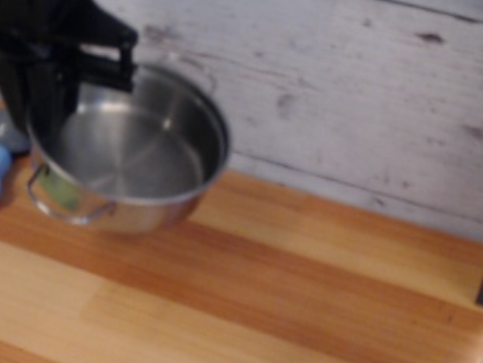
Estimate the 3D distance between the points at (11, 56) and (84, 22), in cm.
3.9
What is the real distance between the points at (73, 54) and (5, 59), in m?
0.03
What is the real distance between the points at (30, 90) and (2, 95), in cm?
1.6
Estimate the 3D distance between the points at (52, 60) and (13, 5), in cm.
3.1
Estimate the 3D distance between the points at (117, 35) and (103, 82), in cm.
2.7
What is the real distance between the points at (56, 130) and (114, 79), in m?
0.05
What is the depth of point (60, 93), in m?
0.44
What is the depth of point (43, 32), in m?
0.42
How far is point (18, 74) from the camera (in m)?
0.45
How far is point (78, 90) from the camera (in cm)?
47.1
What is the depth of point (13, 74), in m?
0.45
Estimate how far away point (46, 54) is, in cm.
43.5
